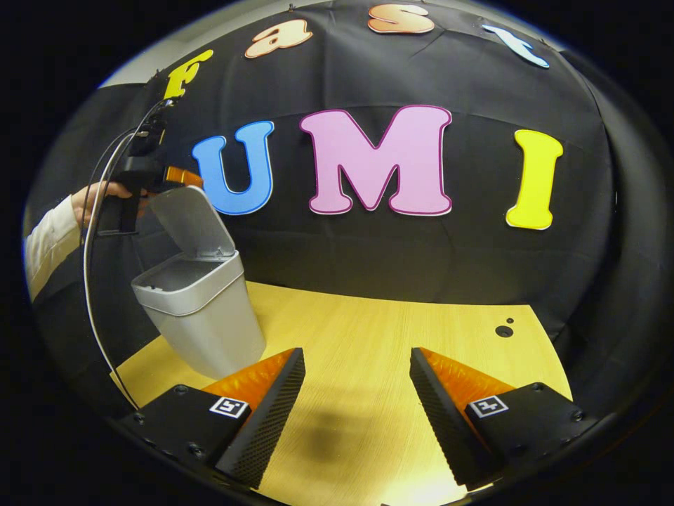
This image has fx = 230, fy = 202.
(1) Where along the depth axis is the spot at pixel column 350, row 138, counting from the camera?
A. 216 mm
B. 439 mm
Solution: B.
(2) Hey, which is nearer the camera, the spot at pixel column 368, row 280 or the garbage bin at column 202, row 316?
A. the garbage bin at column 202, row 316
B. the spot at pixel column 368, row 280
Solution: A.
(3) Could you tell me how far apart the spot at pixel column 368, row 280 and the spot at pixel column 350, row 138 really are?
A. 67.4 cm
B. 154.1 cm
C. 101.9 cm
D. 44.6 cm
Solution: D.
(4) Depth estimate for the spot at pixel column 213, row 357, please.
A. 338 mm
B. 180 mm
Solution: A.
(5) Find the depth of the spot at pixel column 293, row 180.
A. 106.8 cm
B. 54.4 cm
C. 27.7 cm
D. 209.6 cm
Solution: B.
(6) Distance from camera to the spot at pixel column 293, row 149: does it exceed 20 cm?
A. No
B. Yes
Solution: B.
